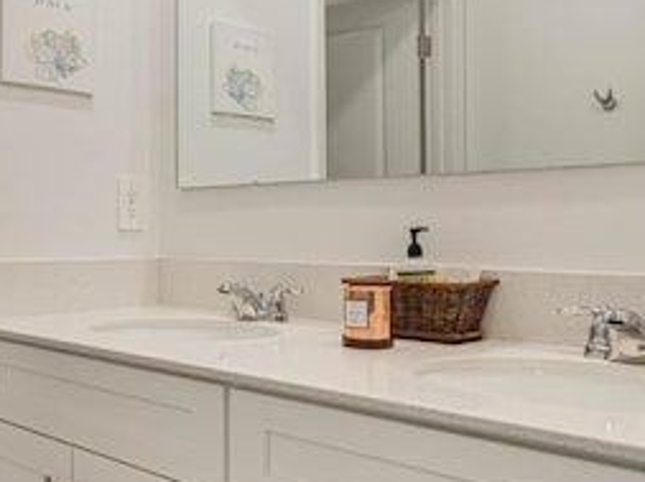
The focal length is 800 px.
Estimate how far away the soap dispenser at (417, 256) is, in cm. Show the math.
Endpoints: (415, 225), (415, 281)
Real size ≈ 10.2 cm
Size in the image = 281 − 225 = 56 px
Depth = focal length × real size ÷ size in the image = 800 × 10.2 ÷ 56 = 145.7 cm
